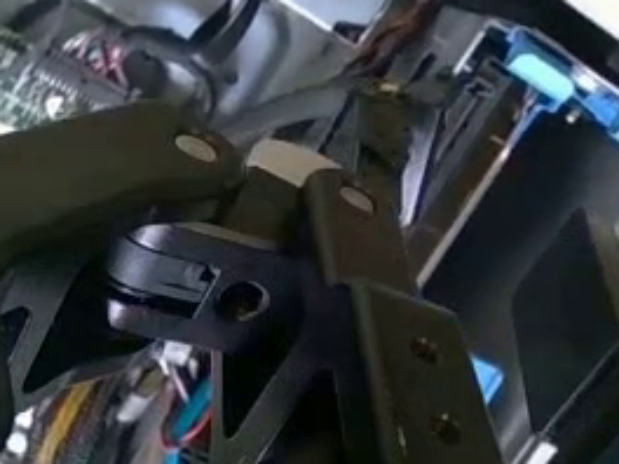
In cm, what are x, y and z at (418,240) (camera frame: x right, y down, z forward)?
(2.7, 0.2, 22.7)

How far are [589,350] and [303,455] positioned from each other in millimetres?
56

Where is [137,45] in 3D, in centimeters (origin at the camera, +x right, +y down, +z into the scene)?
(-5.8, -6.4, 32.9)

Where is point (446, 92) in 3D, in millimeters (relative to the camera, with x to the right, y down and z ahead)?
(32, -33, 217)

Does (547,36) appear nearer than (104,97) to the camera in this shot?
Yes

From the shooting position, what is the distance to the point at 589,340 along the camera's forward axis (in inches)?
4.87

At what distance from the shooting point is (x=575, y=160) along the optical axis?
0.282 metres

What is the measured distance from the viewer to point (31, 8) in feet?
1.103

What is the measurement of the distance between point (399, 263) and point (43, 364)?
0.042 metres

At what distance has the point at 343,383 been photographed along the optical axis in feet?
0.289

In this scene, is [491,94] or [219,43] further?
[219,43]

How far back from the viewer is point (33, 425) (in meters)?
0.299

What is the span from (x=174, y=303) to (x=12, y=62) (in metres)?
0.249

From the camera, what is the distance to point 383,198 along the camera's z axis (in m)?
0.121

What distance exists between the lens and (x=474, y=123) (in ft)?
0.721

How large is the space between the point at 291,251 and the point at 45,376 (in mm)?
32

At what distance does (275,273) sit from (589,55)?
132 millimetres

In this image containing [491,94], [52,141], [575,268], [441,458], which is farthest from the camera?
[491,94]

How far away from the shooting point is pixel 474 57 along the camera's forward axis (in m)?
0.218

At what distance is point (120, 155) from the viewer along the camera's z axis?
103mm

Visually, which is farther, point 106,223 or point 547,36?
point 547,36

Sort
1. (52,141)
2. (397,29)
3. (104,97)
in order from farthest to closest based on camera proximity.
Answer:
(104,97) → (397,29) → (52,141)

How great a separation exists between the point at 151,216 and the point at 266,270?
0.051ft
